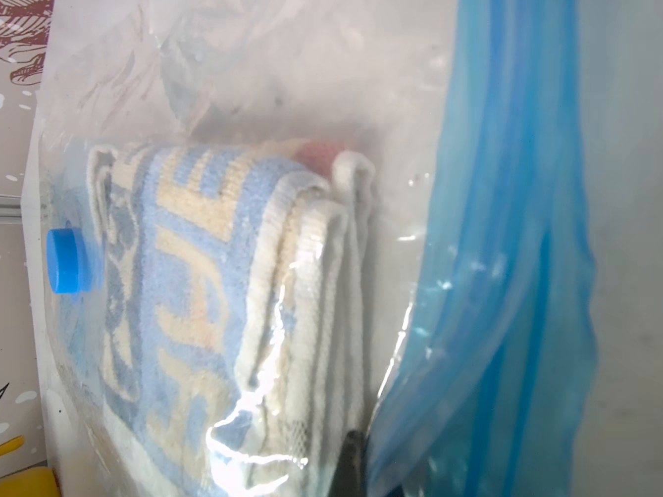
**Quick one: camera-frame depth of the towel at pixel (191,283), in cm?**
Approximately 11.9cm.

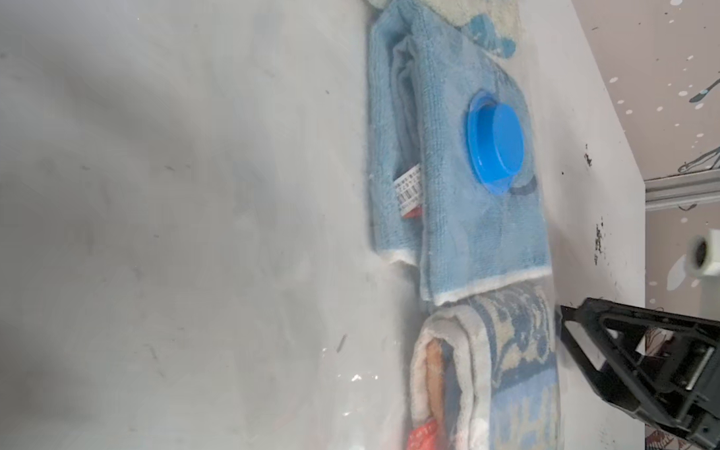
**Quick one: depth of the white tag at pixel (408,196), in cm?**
Approximately 21.9cm.

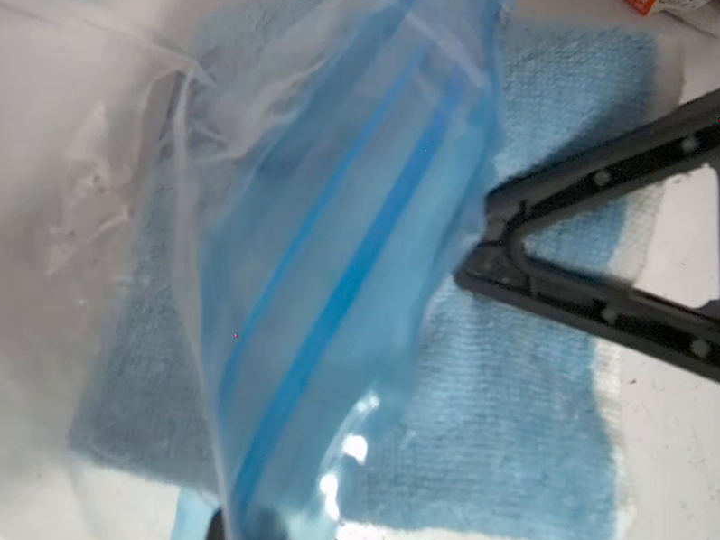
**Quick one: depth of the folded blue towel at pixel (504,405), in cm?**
Approximately 14.0cm.

